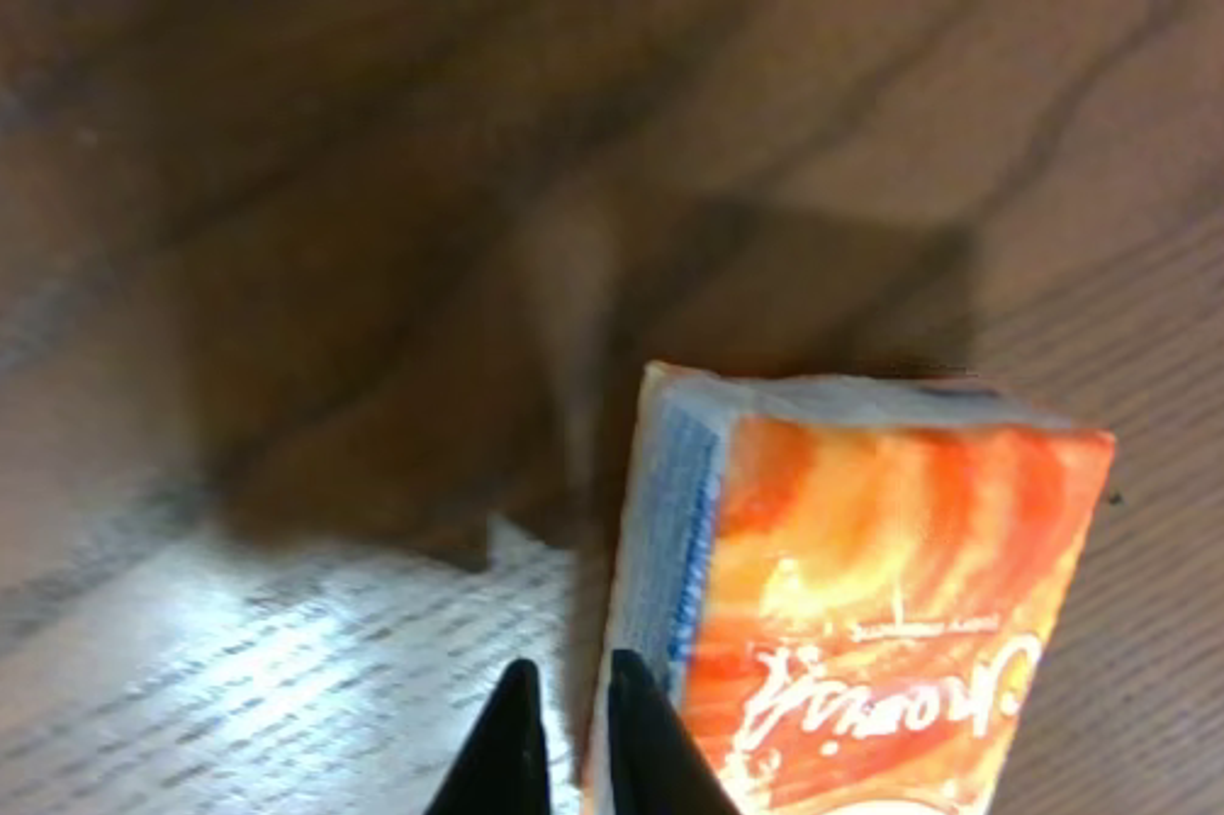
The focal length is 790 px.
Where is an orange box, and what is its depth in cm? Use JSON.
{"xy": [860, 509], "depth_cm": 9.2}
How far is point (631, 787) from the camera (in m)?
0.068
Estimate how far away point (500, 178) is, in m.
0.094
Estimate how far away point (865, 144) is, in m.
0.102
